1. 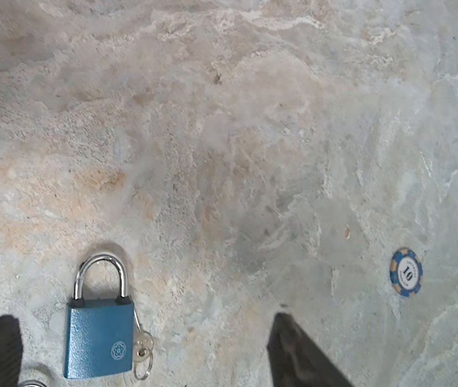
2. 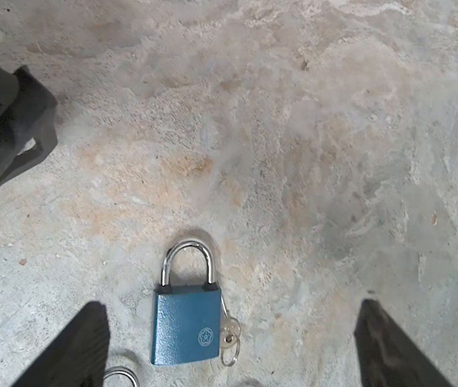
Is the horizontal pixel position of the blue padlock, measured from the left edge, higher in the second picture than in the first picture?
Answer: Yes
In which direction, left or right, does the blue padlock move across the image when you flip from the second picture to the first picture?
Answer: Left
